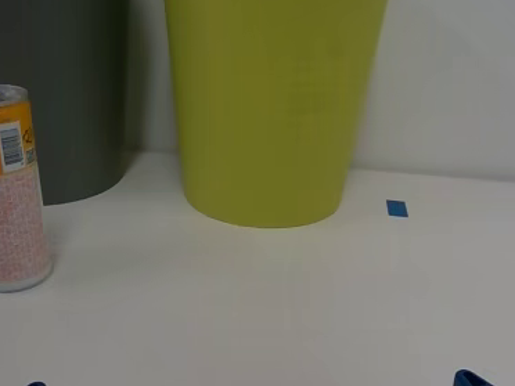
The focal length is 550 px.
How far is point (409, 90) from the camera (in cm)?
59.4
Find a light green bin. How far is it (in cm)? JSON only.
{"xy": [270, 69], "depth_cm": 41.3}
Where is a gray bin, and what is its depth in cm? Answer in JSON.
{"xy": [62, 20], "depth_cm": 43.3}
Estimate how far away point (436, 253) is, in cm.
46.3
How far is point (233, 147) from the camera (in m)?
0.45
